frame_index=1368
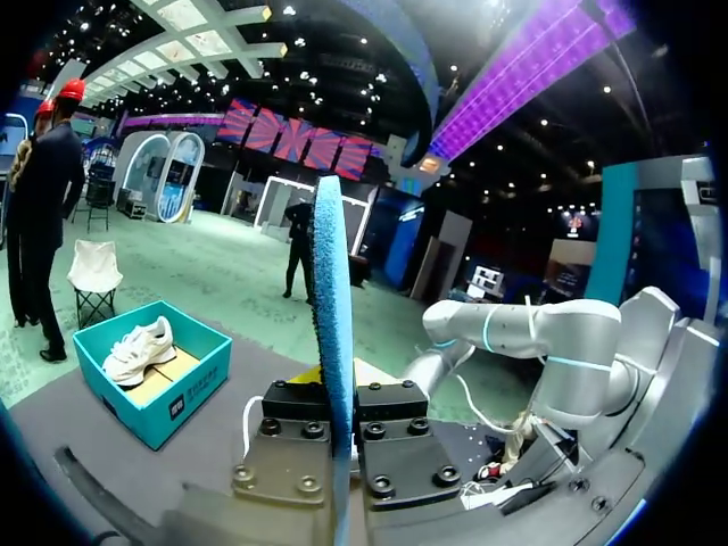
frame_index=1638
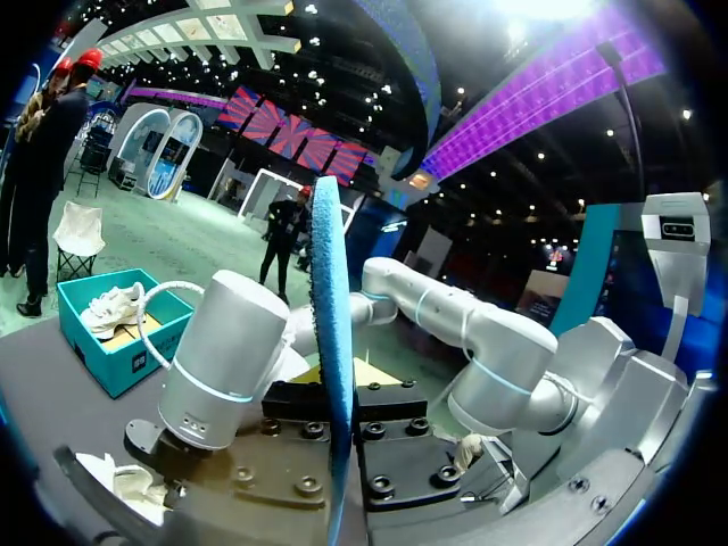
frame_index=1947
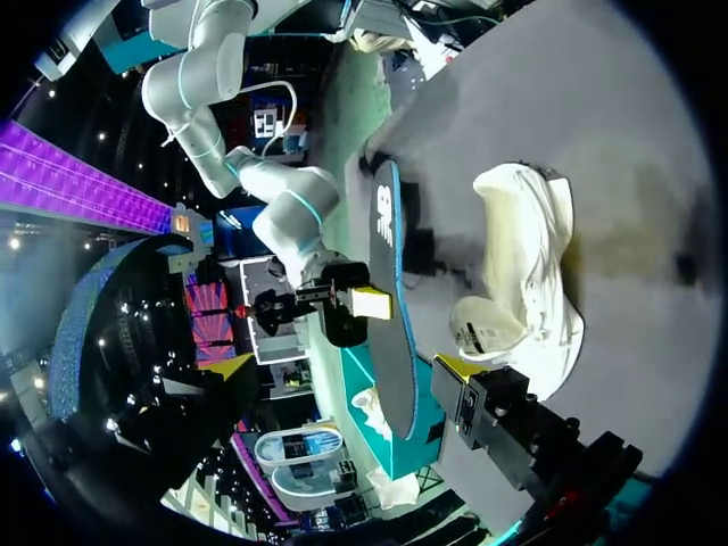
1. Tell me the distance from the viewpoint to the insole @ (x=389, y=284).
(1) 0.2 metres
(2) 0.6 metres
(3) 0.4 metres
(1) 0.2 metres
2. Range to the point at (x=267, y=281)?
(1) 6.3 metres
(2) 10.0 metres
(1) 6.3 metres
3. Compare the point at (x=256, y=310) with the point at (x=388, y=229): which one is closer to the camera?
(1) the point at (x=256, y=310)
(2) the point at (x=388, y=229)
(2) the point at (x=388, y=229)
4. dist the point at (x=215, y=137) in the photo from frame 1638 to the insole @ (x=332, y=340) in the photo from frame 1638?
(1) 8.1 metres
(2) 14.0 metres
(1) 8.1 metres
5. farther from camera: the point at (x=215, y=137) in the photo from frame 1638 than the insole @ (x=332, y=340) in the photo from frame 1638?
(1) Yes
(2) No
(1) Yes
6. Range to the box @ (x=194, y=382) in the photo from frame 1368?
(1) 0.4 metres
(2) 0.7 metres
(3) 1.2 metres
(1) 0.4 metres
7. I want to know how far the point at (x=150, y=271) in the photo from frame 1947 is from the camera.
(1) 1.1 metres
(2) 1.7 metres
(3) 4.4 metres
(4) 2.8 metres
(3) 4.4 metres
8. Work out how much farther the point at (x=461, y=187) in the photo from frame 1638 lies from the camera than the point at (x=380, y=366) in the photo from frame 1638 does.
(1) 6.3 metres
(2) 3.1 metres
(2) 3.1 metres
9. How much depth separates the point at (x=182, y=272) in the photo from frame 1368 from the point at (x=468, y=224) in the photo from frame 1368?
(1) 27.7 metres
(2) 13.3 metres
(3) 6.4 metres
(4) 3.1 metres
(4) 3.1 metres
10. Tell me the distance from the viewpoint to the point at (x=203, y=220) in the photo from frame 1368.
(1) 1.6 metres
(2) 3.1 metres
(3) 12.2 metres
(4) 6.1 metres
(4) 6.1 metres
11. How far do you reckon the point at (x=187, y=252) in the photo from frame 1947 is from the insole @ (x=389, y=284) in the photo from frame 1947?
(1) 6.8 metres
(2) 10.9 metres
(1) 6.8 metres
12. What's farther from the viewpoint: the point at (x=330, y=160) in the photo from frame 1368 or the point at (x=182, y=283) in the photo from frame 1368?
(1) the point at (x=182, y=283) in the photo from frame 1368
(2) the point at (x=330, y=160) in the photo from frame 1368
(2) the point at (x=330, y=160) in the photo from frame 1368
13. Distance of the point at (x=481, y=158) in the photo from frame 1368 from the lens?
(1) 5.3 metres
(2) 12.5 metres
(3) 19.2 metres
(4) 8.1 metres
(1) 5.3 metres
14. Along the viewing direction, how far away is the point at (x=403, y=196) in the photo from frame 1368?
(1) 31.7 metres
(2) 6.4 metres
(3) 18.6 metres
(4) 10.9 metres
(2) 6.4 metres
